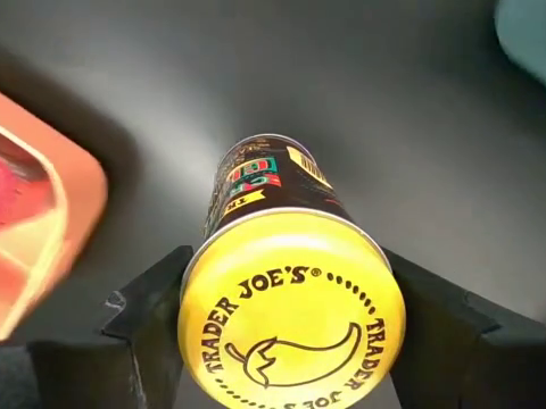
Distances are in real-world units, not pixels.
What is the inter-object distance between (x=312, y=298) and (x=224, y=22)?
0.221 meters

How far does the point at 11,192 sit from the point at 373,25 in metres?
0.241

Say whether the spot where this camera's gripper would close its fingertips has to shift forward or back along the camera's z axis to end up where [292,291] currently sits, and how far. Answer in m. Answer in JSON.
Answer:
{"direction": "back", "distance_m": 0.033}

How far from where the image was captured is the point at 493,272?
0.263 metres

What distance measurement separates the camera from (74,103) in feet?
0.851

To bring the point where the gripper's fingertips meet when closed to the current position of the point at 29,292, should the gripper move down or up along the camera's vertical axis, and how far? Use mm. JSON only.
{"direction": "down", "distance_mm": 33}

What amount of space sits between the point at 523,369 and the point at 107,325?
0.206 feet

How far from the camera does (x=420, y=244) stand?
0.263 meters

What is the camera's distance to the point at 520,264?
0.261 meters

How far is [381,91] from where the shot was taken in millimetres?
245

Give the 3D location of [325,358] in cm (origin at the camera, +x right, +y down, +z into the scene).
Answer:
(1.2, 3.4, 8.2)

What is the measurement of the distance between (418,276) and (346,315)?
19 millimetres

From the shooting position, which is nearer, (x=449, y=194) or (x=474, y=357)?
(x=474, y=357)

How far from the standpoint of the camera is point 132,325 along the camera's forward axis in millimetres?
61

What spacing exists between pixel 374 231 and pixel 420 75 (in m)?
0.107

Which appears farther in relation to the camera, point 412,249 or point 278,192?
point 412,249

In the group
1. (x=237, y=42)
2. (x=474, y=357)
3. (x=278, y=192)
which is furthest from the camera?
(x=237, y=42)

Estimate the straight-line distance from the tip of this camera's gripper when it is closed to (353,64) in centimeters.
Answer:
17.9

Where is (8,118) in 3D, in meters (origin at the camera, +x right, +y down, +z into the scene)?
(-0.153, -0.050, 0.203)

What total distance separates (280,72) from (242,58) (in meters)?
0.027

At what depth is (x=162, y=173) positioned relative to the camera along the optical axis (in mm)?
266

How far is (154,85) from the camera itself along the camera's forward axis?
0.831 feet

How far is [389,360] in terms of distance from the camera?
84 millimetres

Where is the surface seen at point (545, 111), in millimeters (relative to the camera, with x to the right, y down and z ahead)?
(172, -59, 241)

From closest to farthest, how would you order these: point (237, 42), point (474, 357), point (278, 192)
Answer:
point (474, 357), point (278, 192), point (237, 42)

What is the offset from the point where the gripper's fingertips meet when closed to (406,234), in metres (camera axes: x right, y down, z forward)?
(0.089, 0.003, 0.153)
